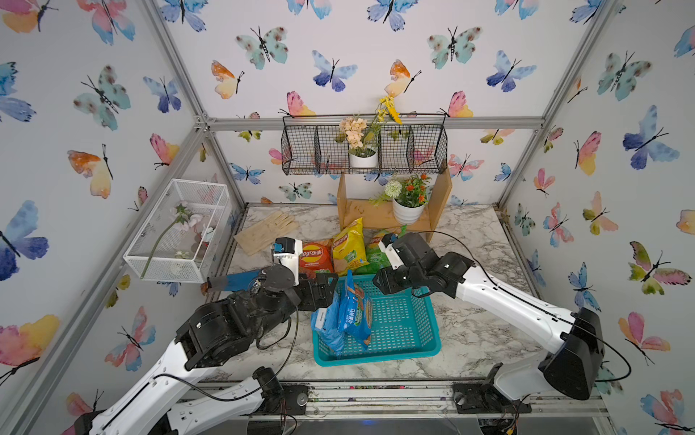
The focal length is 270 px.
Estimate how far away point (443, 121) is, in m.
0.931
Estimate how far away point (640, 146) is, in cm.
64.1
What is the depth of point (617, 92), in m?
0.704
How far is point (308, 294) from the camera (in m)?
0.515
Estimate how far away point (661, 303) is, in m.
0.596
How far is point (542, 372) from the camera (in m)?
0.489
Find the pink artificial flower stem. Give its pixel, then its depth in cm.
(184, 218), 76.1 cm
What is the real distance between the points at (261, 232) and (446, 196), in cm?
74.5
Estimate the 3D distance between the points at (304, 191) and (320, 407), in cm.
81.6
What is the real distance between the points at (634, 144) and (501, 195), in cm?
57.5
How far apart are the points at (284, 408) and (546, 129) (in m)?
1.216
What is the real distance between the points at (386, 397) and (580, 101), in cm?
105.1
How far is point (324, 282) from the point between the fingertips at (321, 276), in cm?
9.7
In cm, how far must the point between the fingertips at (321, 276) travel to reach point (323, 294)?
9.8
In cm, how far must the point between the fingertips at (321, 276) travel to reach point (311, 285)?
11.0
